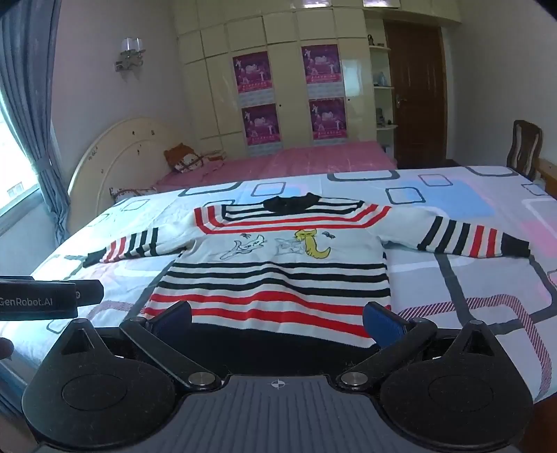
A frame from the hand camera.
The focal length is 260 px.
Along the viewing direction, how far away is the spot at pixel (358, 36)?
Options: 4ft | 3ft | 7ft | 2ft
7ft
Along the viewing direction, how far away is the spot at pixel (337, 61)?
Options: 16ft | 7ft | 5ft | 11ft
7ft
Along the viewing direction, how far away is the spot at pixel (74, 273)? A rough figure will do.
2ft.
